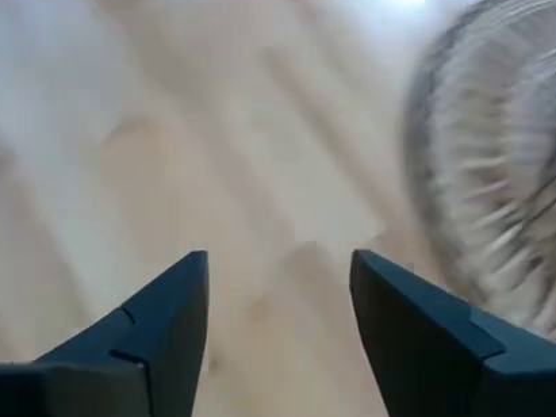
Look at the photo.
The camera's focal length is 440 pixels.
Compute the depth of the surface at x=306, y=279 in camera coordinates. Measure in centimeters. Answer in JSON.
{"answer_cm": 26.4}
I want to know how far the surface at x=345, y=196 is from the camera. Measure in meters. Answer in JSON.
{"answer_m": 0.287}
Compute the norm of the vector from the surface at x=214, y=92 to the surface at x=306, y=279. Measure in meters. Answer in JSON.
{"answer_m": 0.138}
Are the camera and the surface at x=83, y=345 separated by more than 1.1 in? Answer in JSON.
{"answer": true}
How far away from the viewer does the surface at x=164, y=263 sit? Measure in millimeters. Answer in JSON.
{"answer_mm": 252}
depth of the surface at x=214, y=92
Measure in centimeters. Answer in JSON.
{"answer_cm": 29.6}
